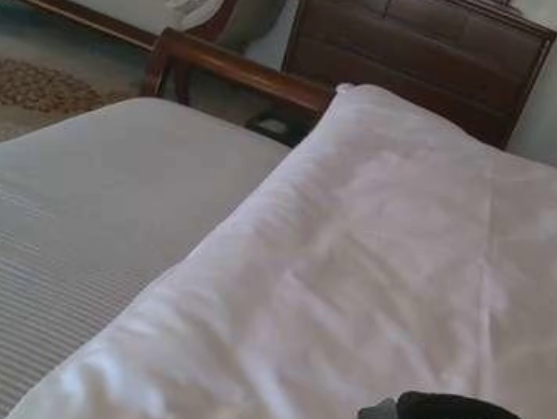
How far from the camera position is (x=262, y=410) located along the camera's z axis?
17.09 inches

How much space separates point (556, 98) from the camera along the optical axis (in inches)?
124.99

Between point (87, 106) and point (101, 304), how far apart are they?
201.5cm

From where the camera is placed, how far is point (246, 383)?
1.496 ft

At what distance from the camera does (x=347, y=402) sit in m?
0.46

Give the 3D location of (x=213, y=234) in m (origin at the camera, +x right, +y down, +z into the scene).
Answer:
(-0.073, 0.030, 0.725)

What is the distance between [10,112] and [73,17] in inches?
33.72

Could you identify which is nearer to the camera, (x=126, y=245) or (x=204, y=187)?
(x=126, y=245)

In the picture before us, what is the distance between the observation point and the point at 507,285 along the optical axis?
2.324 ft

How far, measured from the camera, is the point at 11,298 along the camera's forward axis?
74.2 cm

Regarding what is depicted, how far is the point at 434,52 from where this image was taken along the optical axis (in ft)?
9.34

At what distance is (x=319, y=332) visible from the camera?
0.54 meters

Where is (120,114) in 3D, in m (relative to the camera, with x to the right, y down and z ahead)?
(-0.334, -0.200, 1.406)

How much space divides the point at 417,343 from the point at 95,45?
323.8 cm

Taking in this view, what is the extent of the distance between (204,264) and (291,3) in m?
2.93

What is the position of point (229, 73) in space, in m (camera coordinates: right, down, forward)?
(-0.117, -0.335, 1.610)

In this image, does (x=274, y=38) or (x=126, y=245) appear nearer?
(x=126, y=245)

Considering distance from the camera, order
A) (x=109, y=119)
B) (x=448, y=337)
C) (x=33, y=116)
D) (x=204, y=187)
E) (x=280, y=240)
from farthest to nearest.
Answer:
(x=33, y=116)
(x=109, y=119)
(x=204, y=187)
(x=280, y=240)
(x=448, y=337)

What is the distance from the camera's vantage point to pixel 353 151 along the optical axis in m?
1.06

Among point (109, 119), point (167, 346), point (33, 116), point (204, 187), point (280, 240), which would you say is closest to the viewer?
point (167, 346)

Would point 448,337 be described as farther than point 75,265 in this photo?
No

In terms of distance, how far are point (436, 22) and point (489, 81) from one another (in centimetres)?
36.1

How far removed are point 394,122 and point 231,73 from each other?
505 millimetres
